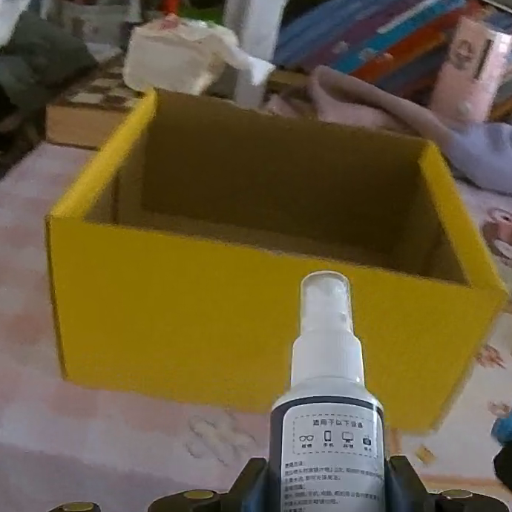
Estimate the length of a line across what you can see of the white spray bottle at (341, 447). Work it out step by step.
Physical span ~ 2.9 cm
Edge pixels: (269, 447), (384, 447)
Span in pixels = 384 - 269 = 115 px
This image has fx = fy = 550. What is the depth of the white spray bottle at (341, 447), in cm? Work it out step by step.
Distance from the camera = focal length * physical span / span in pixels = 550 * 2.9 / 115 = 13.9 cm
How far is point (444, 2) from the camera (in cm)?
68.4
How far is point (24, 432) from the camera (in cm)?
27.3
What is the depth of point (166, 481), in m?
0.281
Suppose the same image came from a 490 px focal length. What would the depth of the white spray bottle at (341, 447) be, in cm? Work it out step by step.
Distance from the camera = focal length * physical span / span in pixels = 490 * 2.9 / 115 = 12.4 cm
